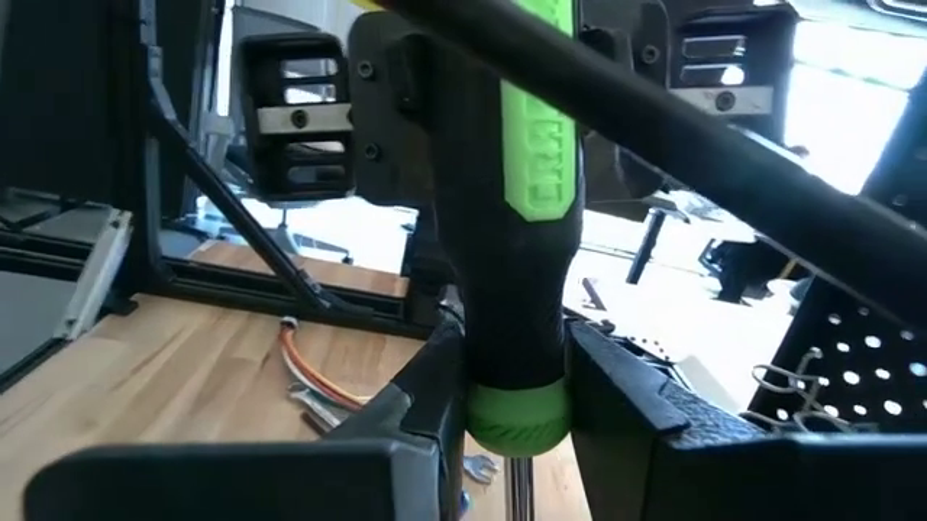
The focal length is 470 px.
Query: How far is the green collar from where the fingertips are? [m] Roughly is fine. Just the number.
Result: 0.02
